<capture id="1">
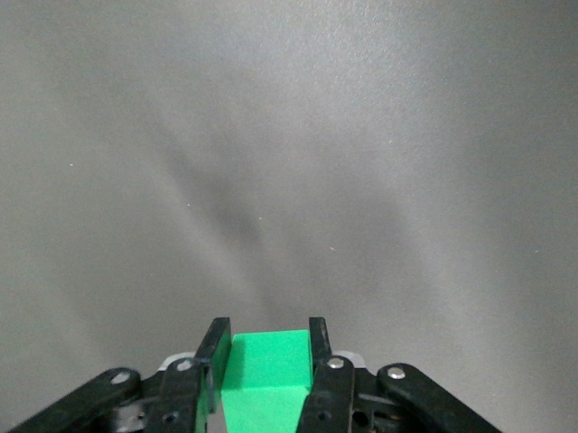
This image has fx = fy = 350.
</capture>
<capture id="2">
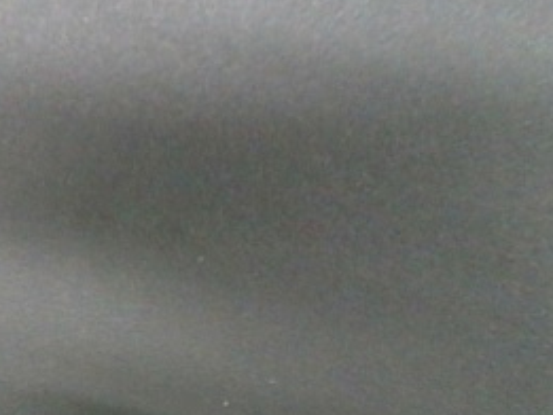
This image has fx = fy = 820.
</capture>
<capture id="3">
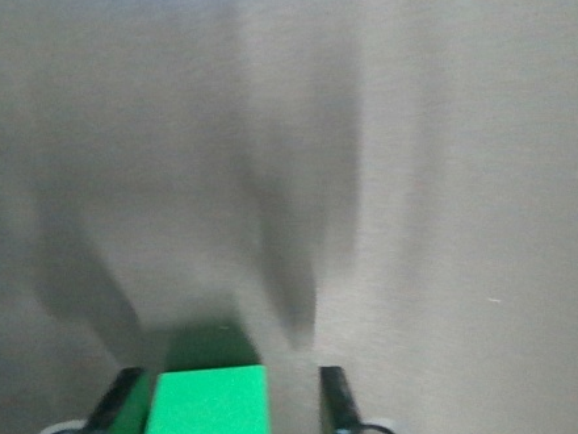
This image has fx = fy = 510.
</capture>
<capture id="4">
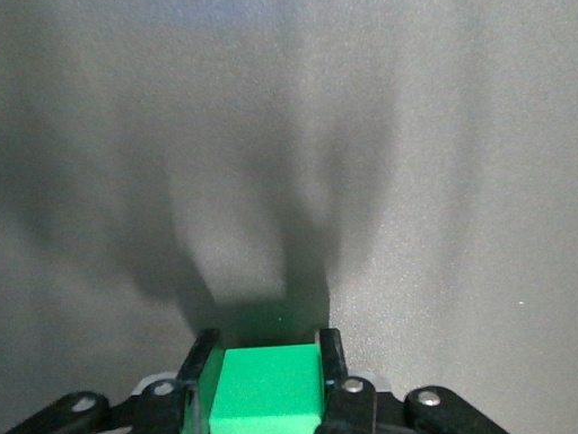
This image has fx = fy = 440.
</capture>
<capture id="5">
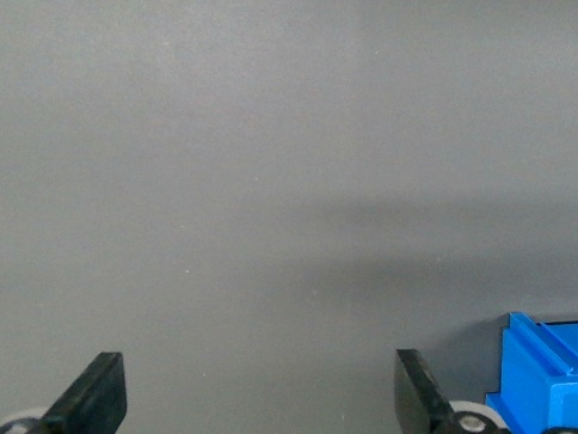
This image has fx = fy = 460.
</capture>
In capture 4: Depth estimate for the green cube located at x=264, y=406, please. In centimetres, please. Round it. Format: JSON {"result_cm": 13}
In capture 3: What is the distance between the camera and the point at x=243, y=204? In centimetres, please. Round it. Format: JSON {"result_cm": 16}
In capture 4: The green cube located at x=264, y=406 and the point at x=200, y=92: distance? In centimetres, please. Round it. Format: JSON {"result_cm": 10}
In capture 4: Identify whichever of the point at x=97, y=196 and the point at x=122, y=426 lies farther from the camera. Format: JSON {"result": "point at x=97, y=196"}
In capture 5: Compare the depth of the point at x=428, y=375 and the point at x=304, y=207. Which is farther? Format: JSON {"result": "point at x=304, y=207"}
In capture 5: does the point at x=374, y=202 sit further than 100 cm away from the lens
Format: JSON {"result": false}
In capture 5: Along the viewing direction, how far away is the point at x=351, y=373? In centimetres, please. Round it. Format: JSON {"result_cm": 60}
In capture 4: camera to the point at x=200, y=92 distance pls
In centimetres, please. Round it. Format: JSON {"result_cm": 14}
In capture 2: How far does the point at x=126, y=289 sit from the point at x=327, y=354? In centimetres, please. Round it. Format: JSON {"result_cm": 4}
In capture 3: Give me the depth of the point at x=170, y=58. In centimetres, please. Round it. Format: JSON {"result_cm": 14}
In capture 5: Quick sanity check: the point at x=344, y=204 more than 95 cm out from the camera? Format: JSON {"result": false}
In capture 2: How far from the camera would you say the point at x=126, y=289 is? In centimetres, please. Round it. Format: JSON {"result_cm": 14}
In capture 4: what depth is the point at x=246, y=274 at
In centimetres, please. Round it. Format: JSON {"result_cm": 16}
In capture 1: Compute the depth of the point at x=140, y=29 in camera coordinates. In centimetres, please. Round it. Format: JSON {"result_cm": 22}
